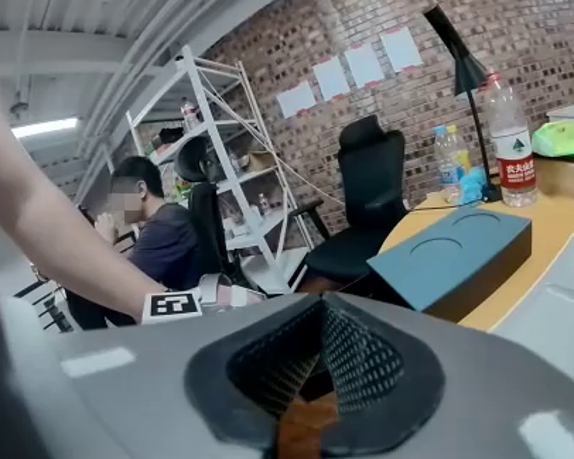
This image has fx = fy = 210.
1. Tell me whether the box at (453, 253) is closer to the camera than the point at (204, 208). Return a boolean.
true
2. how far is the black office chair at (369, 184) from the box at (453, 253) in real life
Roughly 1.035 m.
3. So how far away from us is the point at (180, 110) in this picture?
Maybe 1.779 m.
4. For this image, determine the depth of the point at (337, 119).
It's 1.477 m away.
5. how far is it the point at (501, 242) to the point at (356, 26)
roughly 1.731 m
